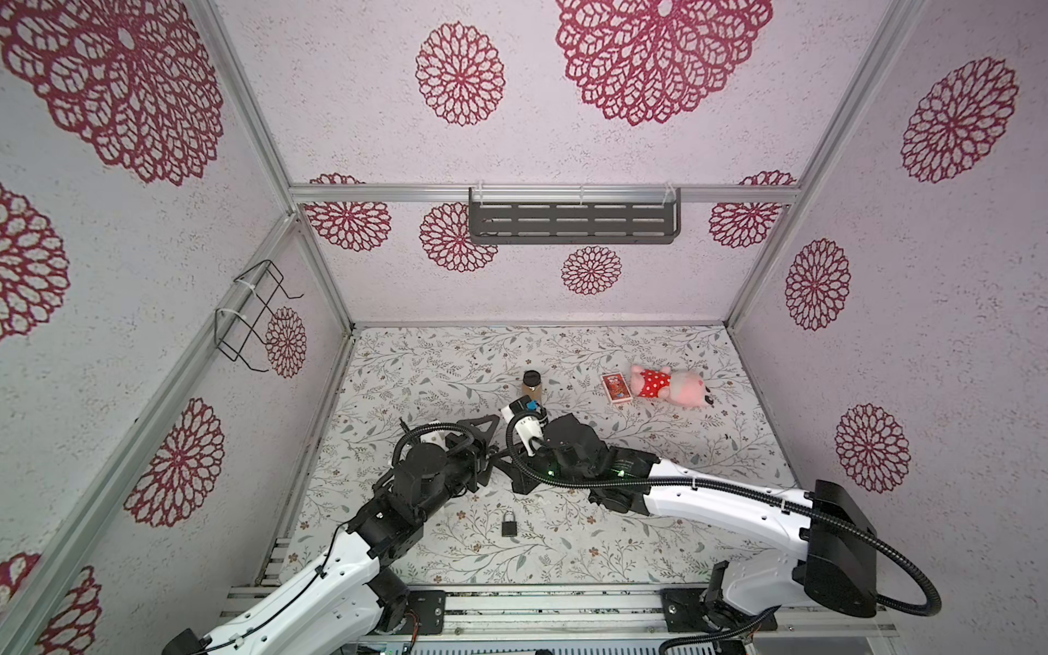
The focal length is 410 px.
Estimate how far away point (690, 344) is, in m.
1.197
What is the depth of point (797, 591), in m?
0.506
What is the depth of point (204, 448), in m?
0.722
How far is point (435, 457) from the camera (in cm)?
57.2
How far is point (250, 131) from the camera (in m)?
0.818
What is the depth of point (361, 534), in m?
0.542
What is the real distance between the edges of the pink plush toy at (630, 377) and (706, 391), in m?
0.187
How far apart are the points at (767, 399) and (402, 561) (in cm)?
101.7
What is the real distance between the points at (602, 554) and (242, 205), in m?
1.008
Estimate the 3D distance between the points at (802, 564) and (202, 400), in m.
0.950
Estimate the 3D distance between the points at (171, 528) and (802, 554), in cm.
89.2
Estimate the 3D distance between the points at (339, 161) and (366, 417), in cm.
60.1
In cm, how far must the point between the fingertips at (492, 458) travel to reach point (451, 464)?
9.8
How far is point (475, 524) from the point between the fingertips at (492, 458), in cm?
21.8
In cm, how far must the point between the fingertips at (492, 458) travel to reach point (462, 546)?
23.8
